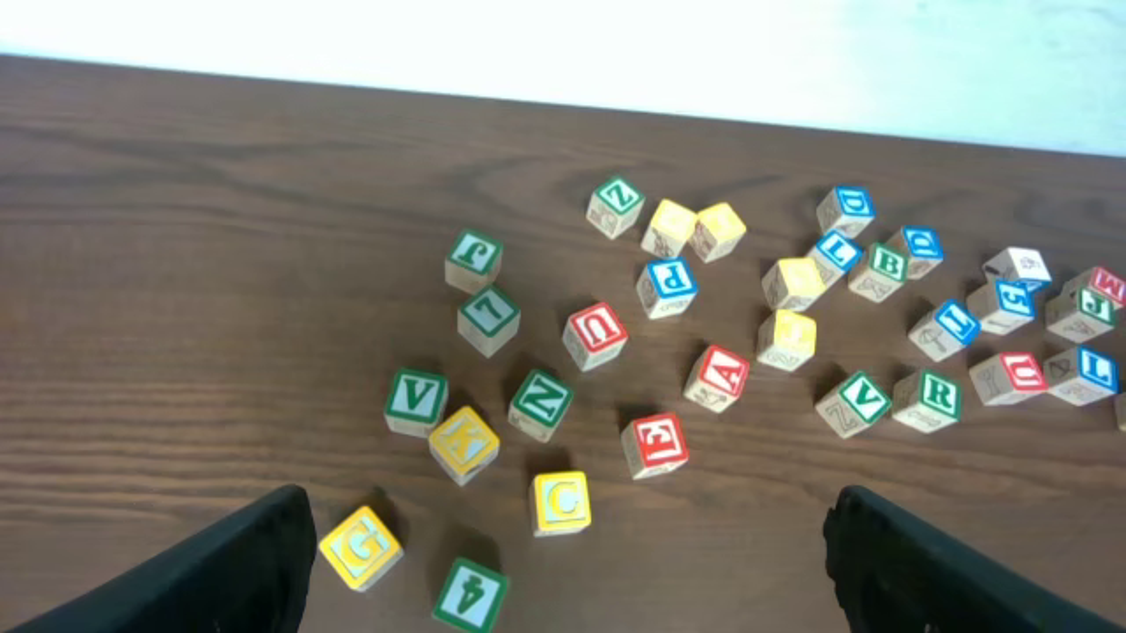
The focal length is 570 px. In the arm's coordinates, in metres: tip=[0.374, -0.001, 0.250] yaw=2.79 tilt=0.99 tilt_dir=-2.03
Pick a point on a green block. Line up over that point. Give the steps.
Green block: at (546, 396)
Spot straight below the gripper: (485, 602)
Gap right in the picture ≈ 0.027 m
Gap up in the picture ≈ 0.113 m
Picture right, in the arm's axes = (cos(yaw), sin(yaw)) = (cos(2.79), sin(2.79)) = (-0.939, 0.344)
Picture up, in the arm's axes = (-sin(yaw), cos(yaw)) = (-0.344, -0.939)
Move = gap right * picture right + gap up * picture up = 0.027 * (-0.939, 0.344) + 0.113 * (-0.344, -0.939) = (-0.064, -0.097) m
Goal = tip + move = (0.374, -0.001) + (-0.064, -0.097) = (0.310, -0.098) m
Distance to move = sqrt((-0.064)^2 + (-0.097)^2) = 0.116 m
Lined up to begin with (within 0.02 m)? 0.116 >= 0.02, so no
